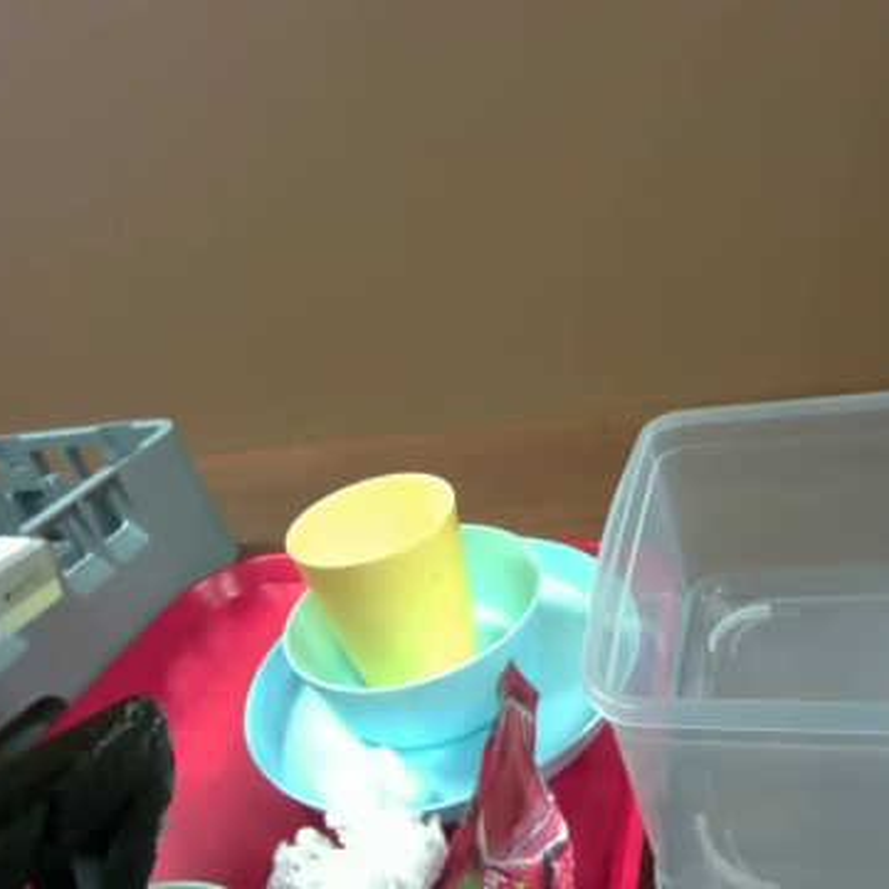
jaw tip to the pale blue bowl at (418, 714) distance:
24.0 cm
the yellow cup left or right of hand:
left
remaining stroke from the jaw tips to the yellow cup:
20.0 cm
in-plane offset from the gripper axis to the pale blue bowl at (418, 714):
5.5 cm left, then 15.9 cm down
